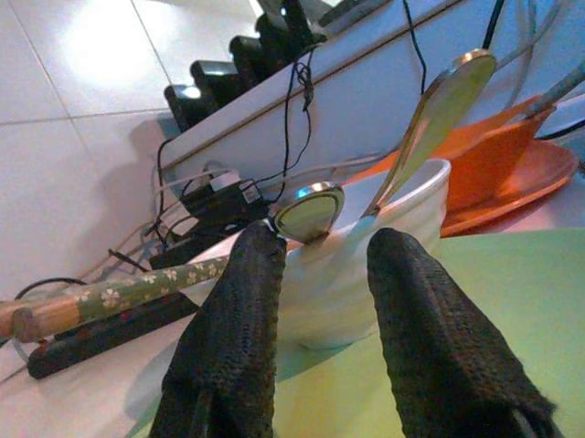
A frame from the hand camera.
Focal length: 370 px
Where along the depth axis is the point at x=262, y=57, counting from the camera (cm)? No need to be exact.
66 centimeters

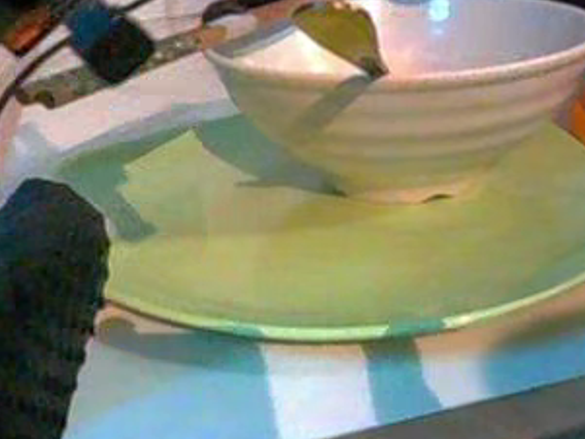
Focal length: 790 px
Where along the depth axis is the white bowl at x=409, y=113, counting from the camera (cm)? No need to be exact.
26 centimeters

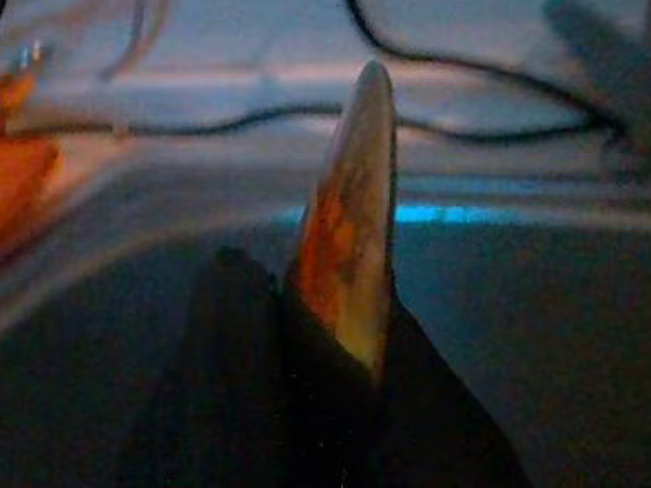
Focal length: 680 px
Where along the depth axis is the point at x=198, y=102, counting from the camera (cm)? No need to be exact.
41 centimeters

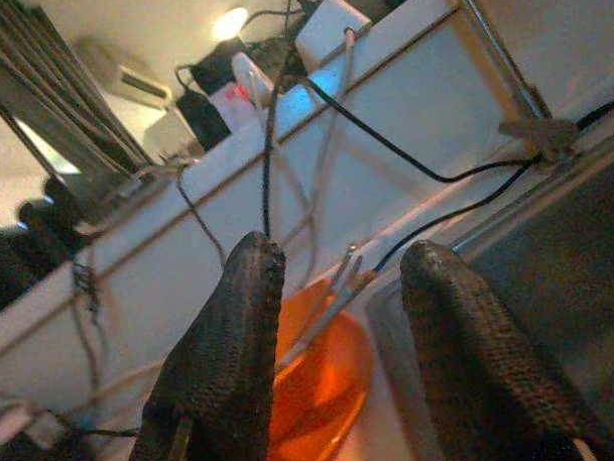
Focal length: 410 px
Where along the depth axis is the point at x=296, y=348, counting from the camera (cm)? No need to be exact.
31 centimeters

